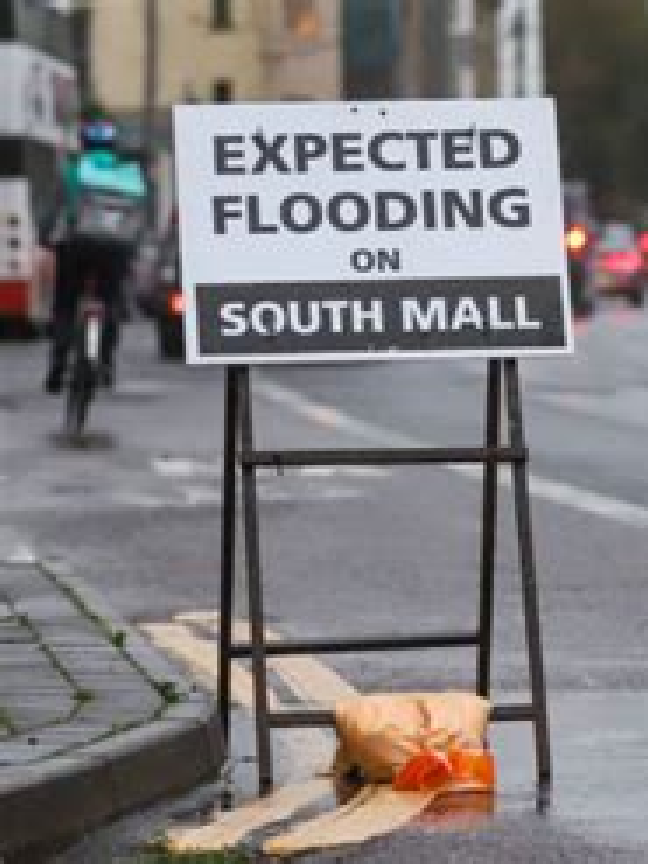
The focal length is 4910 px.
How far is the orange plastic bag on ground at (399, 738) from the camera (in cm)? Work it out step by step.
Edges: (336, 737), (487, 734)
True size: about 32.1 cm
Size in pixels = sqrt((487 - 336)^2 + (737 - 734)^2) = 151 px
Depth = focal length * true size / size in pixels = 4910 * 32.1 / 151 = 1043.8 cm
